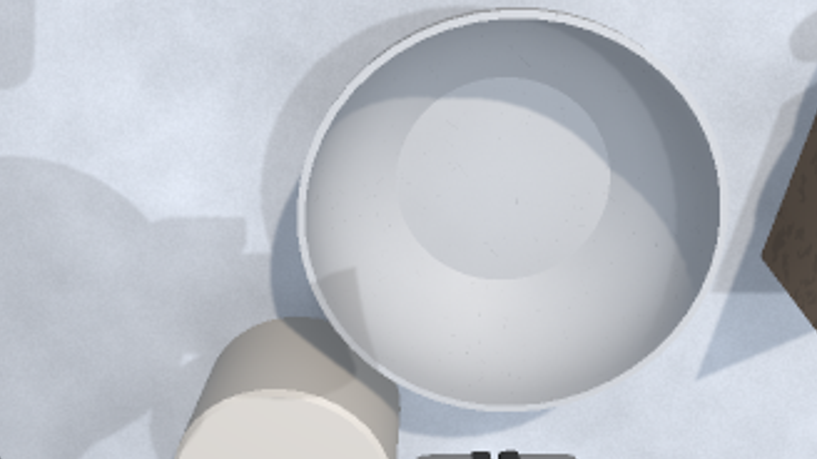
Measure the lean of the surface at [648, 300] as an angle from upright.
25 deg.
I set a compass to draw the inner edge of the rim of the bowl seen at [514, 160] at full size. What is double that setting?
4 inches.
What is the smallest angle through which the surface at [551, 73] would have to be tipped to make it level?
35 deg.
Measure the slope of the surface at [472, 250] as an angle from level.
0 deg.
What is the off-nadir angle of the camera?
21 deg.
